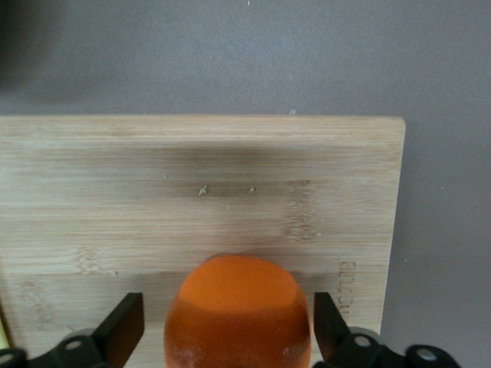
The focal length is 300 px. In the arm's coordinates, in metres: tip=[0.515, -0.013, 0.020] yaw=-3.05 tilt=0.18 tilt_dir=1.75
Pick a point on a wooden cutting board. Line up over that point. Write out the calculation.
Wooden cutting board: at (199, 177)
Spot straight below the gripper: (229, 299)
Error right in the picture ≈ -0.014 m
Error up in the picture ≈ 0.067 m
Picture right, in the arm's axes = (cos(yaw), sin(yaw)) = (cos(-3.05), sin(-3.05)) = (-0.996, -0.091)
Picture up, in the arm's axes = (-sin(yaw), cos(yaw)) = (0.091, -0.996)
Move = error right × picture right + error up × picture up = -0.014 × (-0.996, -0.091) + 0.067 × (0.091, -0.996) = (0.020, -0.065) m
Goal = tip + move = (0.515, -0.013) + (0.020, -0.065) = (0.535, -0.078) m
Length of the move = √(0.020² + (-0.065)²) = 0.068 m
Lined up already (within 0.02 m)? 0.068 ≥ 0.02, so no
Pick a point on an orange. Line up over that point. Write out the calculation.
Orange: at (238, 314)
Spot straight below the gripper: (229, 299)
Error right in the picture ≈ 0.006 m
Error up in the picture ≈ 0.017 m, ignoring height (the point only appears below the landing spot because of the viewpoint)
Picture right, in the arm's axes = (cos(yaw), sin(yaw)) = (cos(-3.05), sin(-3.05)) = (-0.996, -0.091)
Picture up, in the arm's axes = (-sin(yaw), cos(yaw)) = (0.091, -0.996)
Move = error right × picture right + error up × picture up = 0.006 × (-0.996, -0.091) + 0.017 × (0.091, -0.996) = (-0.004, -0.017) m
Goal = tip + move = (0.515, -0.013) + (-0.004, -0.017) = (0.511, -0.030) m
Length of the move = √((-0.004)² + (-0.017)²) = 0.017 m
Lined up already (within 0.02 m)? 0.017 < 0.02, so yes
